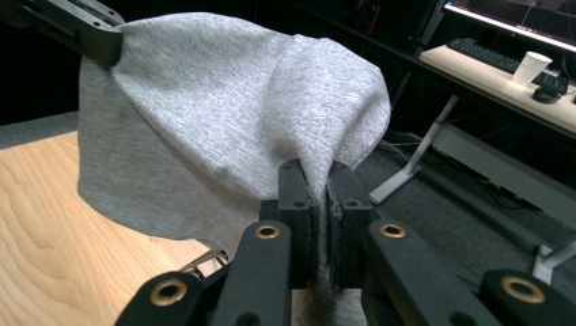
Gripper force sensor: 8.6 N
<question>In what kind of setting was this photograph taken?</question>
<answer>It was taken indoors, in an office-like room with desks and computer equipment.</answer>
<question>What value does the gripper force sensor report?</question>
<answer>The gripper force sensor reports 8.6 N.</answer>
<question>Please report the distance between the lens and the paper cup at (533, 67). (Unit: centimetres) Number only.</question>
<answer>97.4</answer>
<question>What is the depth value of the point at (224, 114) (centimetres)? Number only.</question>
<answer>16.6</answer>
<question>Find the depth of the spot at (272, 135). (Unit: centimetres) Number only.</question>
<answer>13.7</answer>
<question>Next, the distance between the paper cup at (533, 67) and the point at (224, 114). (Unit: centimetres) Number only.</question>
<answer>120.9</answer>
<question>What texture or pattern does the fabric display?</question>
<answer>A heathered, mottled grey</answer>
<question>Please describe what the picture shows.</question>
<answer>A black gripper pinches a piece of grey fabric that is also held by another dark gripper at the upper left, with a wooden surface below and a desk in the background.</answer>
